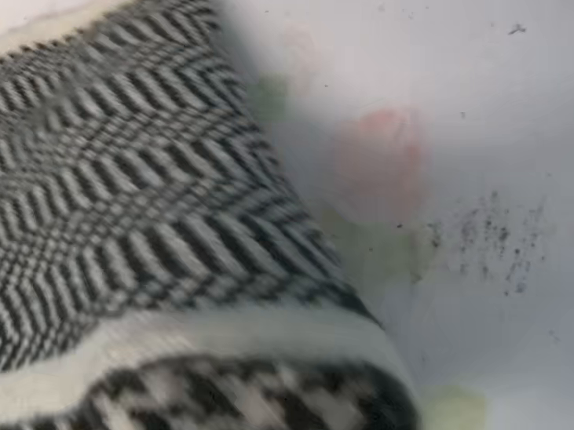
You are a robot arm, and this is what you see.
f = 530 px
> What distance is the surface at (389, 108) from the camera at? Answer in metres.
Looks like 0.23 metres.
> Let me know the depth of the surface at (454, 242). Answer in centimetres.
The surface at (454, 242) sits about 22 centimetres away.
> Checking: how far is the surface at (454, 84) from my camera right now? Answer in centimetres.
Maybe 23 centimetres.
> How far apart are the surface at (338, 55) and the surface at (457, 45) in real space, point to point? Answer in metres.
They're about 0.05 metres apart.
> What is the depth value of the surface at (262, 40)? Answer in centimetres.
About 25 centimetres from the camera.
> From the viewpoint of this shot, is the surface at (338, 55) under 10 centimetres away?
No.
